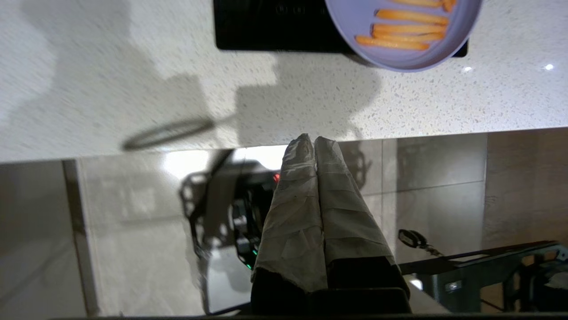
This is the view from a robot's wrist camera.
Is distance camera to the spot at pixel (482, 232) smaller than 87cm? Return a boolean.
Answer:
false
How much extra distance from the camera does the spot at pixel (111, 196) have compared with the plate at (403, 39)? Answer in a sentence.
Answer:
The distance from the camera to the spot at pixel (111, 196) exceeds that to the plate at (403, 39) by 71.1cm.
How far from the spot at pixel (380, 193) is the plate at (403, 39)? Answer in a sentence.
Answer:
The plate at (403, 39) and the spot at pixel (380, 193) are 104.9cm apart.
